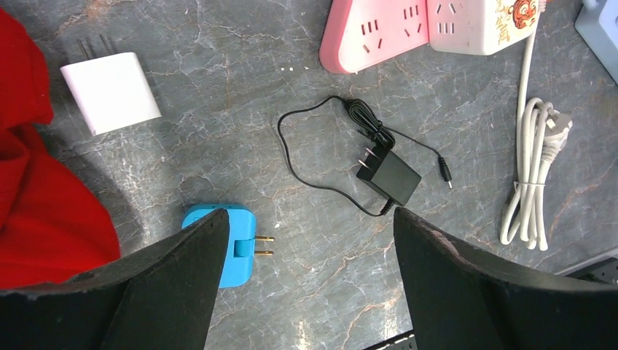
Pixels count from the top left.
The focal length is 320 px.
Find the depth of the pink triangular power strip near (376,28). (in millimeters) I'd say 244 millimeters.
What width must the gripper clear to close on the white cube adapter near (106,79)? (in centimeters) Close to 4.1 centimeters.
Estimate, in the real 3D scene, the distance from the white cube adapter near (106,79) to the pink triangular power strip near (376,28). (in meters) roughly 0.191 meters
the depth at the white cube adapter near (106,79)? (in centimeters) I'd say 18.8 centimeters.
